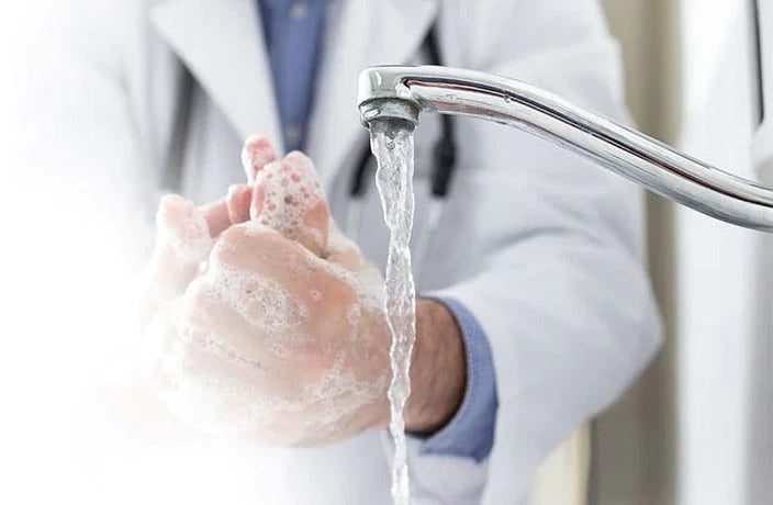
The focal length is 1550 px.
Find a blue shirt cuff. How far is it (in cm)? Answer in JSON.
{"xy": [474, 400], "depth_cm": 82.1}
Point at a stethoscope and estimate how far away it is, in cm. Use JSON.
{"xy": [436, 187], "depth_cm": 91.3}
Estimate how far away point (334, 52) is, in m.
0.941
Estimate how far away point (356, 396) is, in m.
0.721
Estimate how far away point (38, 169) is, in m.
0.893
